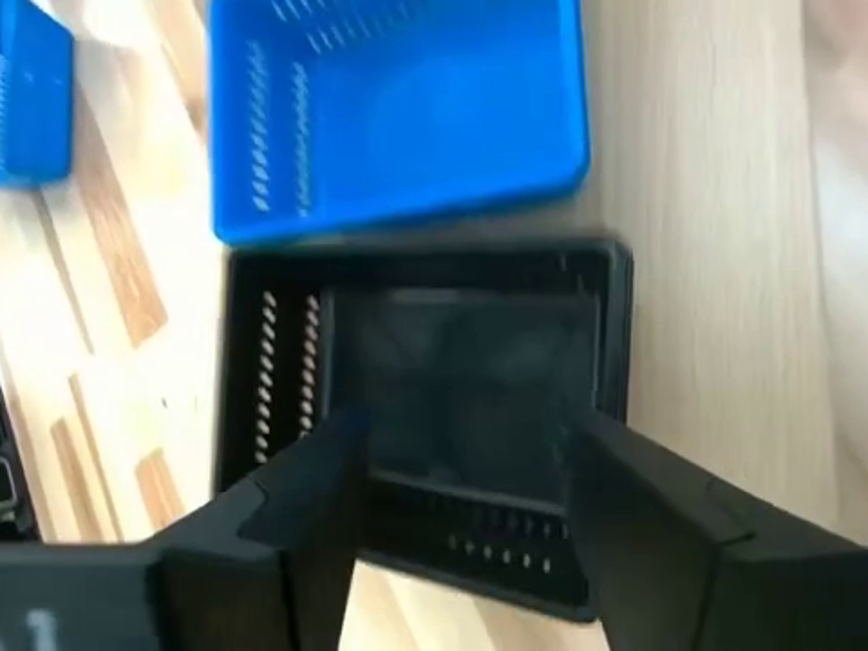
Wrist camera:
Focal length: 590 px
Seen from the camera, the black basket near (436, 425) lies at a depth of 10.3 inches.
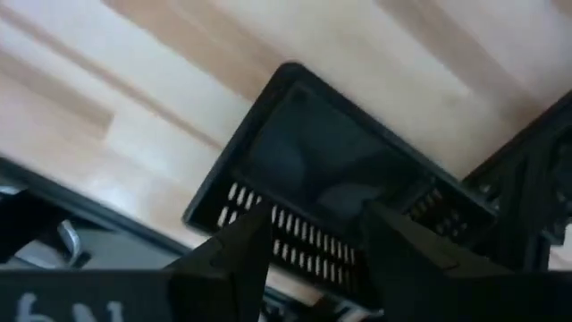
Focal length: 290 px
Seen from the camera, the black basket near (335, 206) lies at a depth of 8.4 inches.
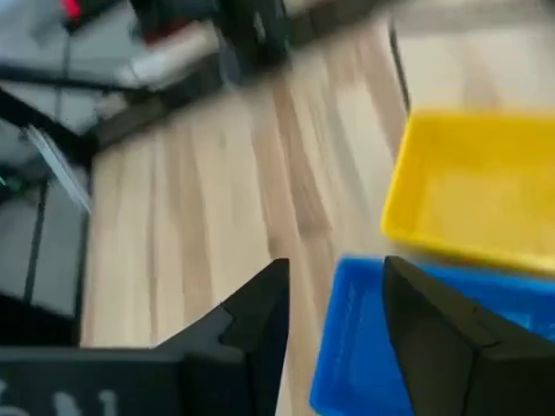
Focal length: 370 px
Seen from the camera, the yellow basket near (517, 185) lies at a depth of 11.7 inches.
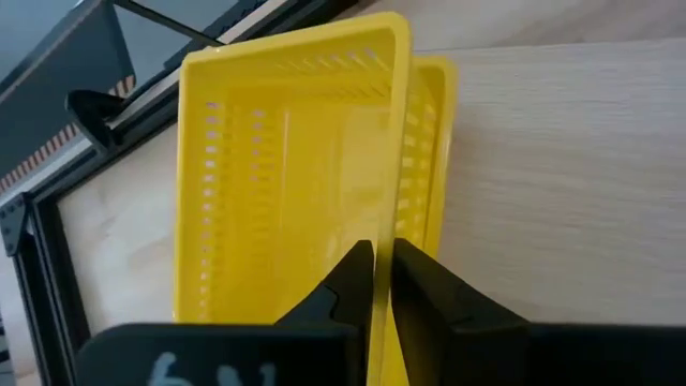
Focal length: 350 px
Seen from the camera, the yellow basket near (289, 183) lies at a depth of 7.8 inches.
